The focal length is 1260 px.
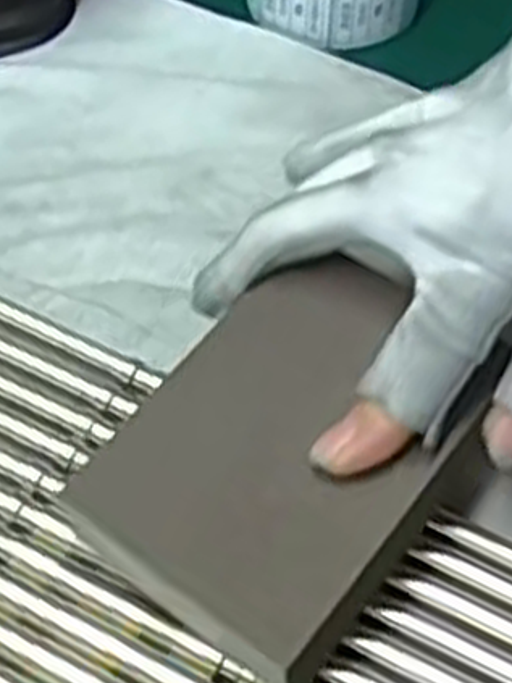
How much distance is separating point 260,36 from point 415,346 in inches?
8.48

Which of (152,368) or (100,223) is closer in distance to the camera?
(152,368)

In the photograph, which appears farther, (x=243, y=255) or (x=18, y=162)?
(x=18, y=162)

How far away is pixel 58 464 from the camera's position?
1.137 feet

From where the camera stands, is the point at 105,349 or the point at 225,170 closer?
the point at 105,349

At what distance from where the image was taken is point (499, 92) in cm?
31.5

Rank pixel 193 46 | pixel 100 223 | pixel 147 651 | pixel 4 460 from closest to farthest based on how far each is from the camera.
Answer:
pixel 147 651
pixel 4 460
pixel 100 223
pixel 193 46

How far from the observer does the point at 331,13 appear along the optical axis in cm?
46.5

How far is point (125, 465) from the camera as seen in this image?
341mm

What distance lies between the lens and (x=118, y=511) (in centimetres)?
33.2

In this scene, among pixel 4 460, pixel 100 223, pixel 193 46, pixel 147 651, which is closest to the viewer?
pixel 147 651

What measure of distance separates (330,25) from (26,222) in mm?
144

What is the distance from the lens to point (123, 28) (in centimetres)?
47.6

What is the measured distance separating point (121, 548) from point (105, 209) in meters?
0.126

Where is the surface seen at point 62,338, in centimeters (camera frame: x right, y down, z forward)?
(-5.7, -0.1, 37.6)

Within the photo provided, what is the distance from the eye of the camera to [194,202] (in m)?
0.420

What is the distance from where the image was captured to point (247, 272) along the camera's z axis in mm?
330

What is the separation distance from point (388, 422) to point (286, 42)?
0.218m

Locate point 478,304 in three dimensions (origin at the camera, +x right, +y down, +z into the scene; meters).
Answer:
(0.051, -0.009, 0.289)

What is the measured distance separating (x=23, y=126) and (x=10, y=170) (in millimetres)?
18

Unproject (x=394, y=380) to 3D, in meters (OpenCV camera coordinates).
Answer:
(0.032, 0.009, 0.296)

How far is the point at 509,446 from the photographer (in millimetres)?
315

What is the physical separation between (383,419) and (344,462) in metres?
0.014
